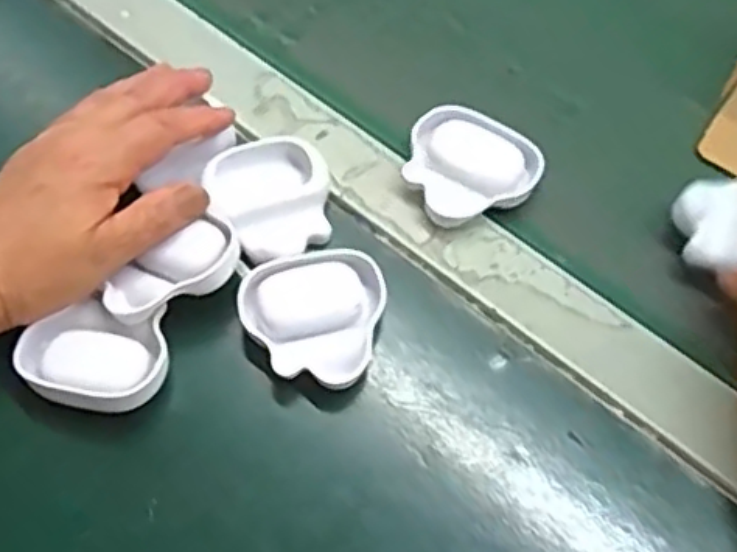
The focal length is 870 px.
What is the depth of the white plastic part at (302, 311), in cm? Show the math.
Opposite edges: (236, 305), (386, 305)
Actual span ~ 6.6 cm
Span in the image = 386 - 236 = 150 px
Distance = focal length * actual span / span in the image = 870 * 6.6 / 150 = 38.3 cm
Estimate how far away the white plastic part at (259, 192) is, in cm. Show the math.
Opposite edges: (201, 182), (330, 182)
Actual span ~ 6.1 cm
Span in the image = 330 - 201 = 129 px
Distance = focal length * actual span / span in the image = 870 * 6.1 / 129 = 41.1 cm
